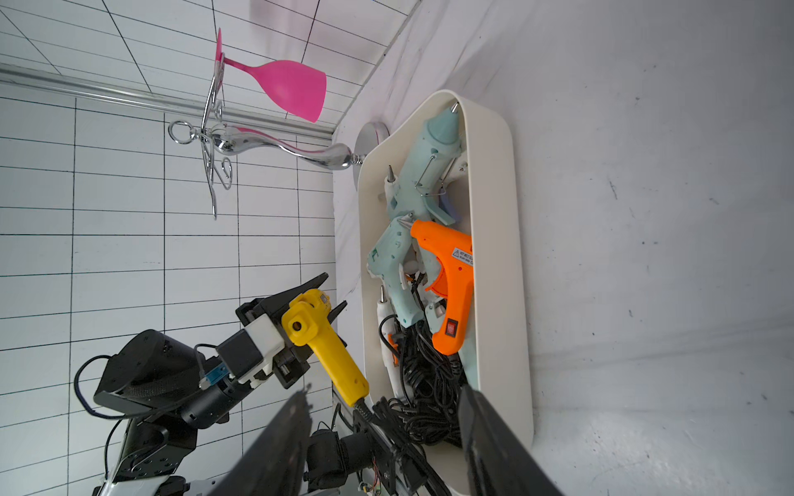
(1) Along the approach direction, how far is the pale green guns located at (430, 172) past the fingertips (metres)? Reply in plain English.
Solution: The fingertips would draw even with the pale green guns located at (430, 172) after a forward move of 0.242m.
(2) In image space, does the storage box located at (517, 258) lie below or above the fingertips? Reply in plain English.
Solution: In the picture, the storage box located at (517, 258) is above the fingertips.
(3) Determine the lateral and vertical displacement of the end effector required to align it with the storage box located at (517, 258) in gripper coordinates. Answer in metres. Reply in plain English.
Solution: The alignment correction needed for the storage box located at (517, 258) in gripper coordinates is 0.126m right and 0.042m down.
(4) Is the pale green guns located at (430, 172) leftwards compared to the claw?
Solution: no
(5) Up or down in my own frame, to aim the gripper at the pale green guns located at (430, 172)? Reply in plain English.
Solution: In the gripper's own frame, the vertical direction toward the pale green guns located at (430, 172) is up.
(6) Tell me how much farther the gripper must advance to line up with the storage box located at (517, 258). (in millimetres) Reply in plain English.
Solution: The remaining forward travel before the fingers are even with the storage box located at (517, 258) is 177mm.
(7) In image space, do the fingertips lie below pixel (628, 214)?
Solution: Yes.
